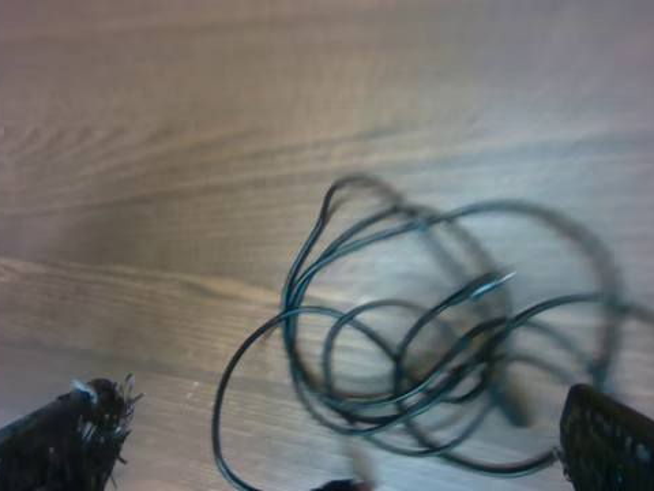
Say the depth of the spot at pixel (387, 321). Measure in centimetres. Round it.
about 31 cm
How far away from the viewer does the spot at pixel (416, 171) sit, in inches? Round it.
about 12 in
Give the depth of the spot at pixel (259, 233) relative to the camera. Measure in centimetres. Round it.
about 34 cm
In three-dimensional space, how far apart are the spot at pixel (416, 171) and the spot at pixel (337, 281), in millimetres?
about 97 mm
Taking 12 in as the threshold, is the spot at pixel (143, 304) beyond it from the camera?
yes
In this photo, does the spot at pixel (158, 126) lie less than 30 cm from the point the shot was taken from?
no
